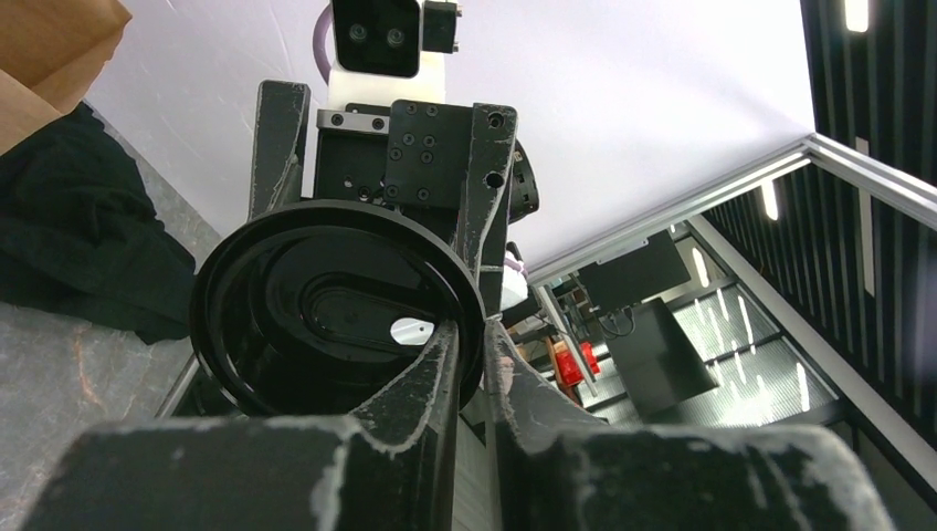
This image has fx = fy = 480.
Input: how much to nudge the hand left or right for the brown bag located at column 60, row 33
Output: Left: 0.264 m
Input: How far ahead along the tool axis is the brown bag located at column 60, row 33 from the TCP?
Output: About 0.231 m
